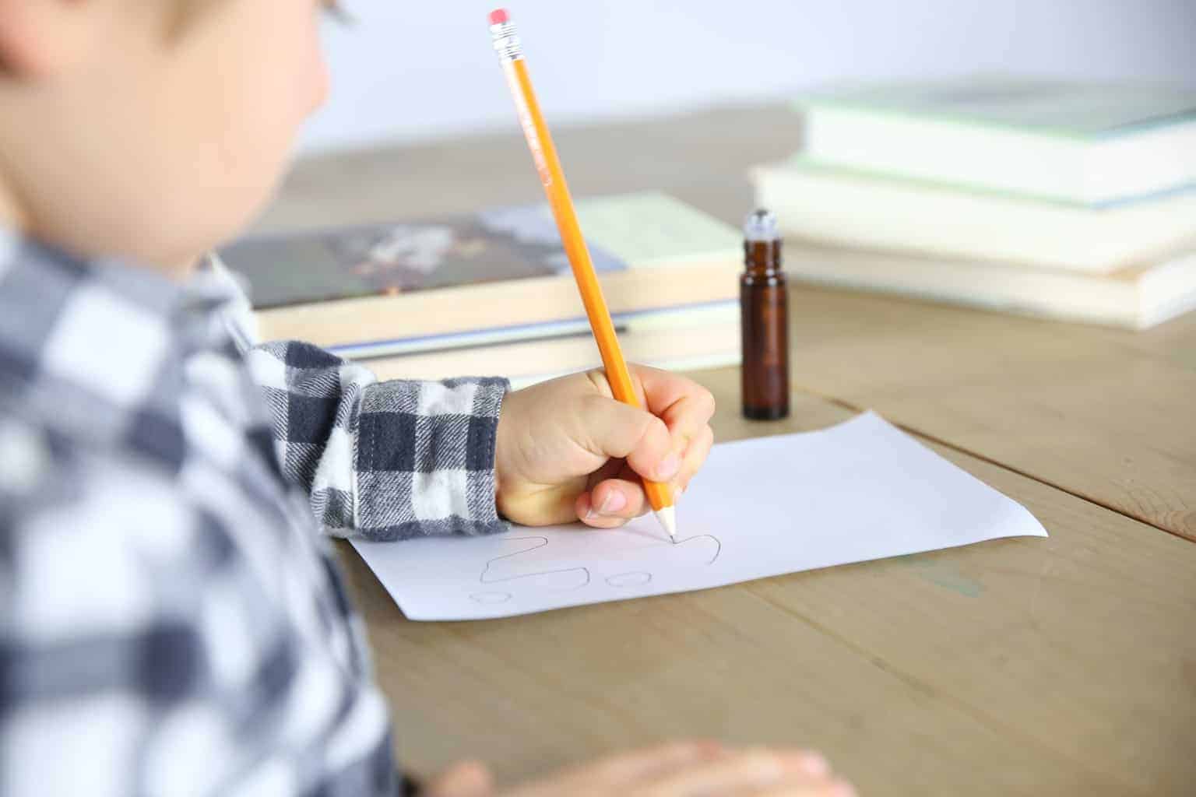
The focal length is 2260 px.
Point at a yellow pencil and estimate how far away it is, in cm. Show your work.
Pixel: (573, 234)
Edges: (494, 12), (673, 539)
Size in pixels = sqrt((673 - 494)^2 + (539 - 12)^2) = 557 px
Actual size: about 19.0 cm
Depth = focal length * actual size / size in pixels = 2260 * 19.0 / 557 = 77.1 cm
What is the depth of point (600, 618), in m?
0.698
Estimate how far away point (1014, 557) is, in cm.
72.3
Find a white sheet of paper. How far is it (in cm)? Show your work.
Pixel: (716, 527)
Edges: (386, 589), (1023, 508)
Size in pixels = sqrt((1023 - 386)^2 + (589 - 508)^2) = 642 px
Actual size: about 21.4 cm
Depth = focal length * actual size / size in pixels = 2260 * 21.4 / 642 = 75.3 cm
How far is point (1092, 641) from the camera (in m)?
0.669
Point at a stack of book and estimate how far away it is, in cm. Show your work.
Pixel: (504, 289)
Edges: (249, 293), (736, 286)
Size in pixels = sqrt((736 - 249)^2 + (293 - 286)^2) = 487 px
Actual size: about 19.7 cm
Depth = focal length * actual size / size in pixels = 2260 * 19.7 / 487 = 91.4 cm
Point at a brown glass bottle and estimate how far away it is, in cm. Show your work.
Pixel: (763, 321)
Edges: (761, 210), (765, 419)
Size in pixels = sqrt((765 - 761)^2 + (419 - 210)^2) = 209 px
Actual size: about 7.9 cm
Depth = focal length * actual size / size in pixels = 2260 * 7.9 / 209 = 85.4 cm
